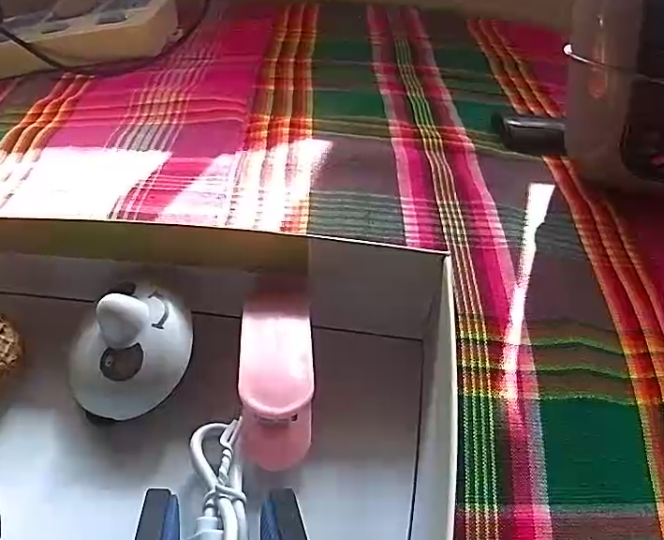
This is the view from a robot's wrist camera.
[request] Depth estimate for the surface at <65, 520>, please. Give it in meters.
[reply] About 0.124 m
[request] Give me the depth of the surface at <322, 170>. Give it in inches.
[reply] About 9.5 in
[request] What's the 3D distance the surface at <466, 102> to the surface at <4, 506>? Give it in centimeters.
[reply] About 28.6 cm
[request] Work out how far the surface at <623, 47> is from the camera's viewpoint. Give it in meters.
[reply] About 0.199 m
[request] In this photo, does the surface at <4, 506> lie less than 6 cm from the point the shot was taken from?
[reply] No
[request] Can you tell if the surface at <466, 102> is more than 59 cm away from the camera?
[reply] No
